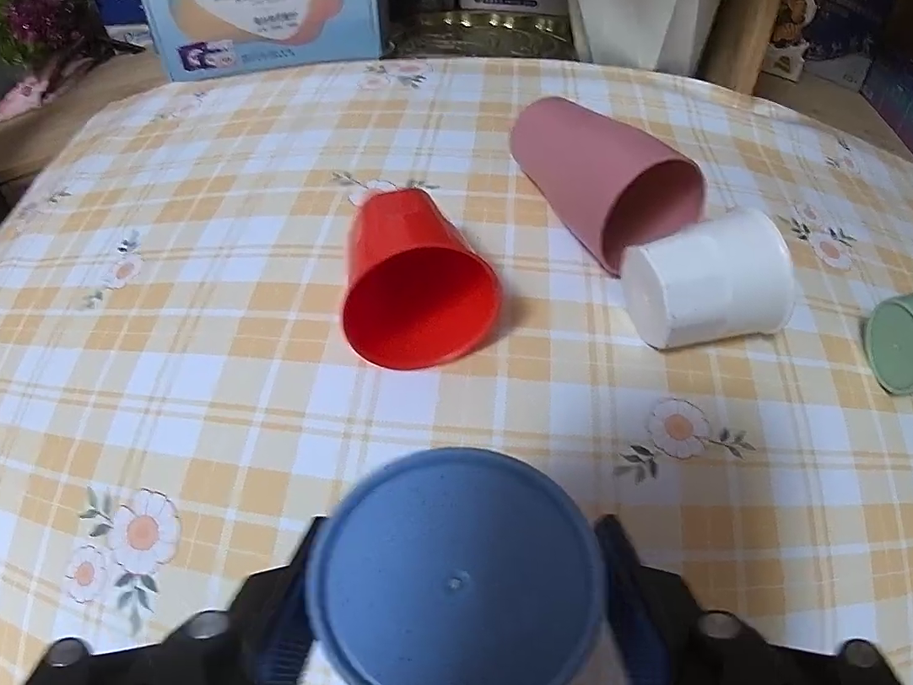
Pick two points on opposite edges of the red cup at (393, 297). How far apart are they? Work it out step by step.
Real span ≈ 6.4 cm
Opposite edges: (346, 339), (462, 237)
Apparent span = √((462 - 346)² + (339 - 237)²) = 154 px
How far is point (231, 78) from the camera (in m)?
0.416
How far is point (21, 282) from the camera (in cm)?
27.6
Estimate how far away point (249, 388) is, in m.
0.228
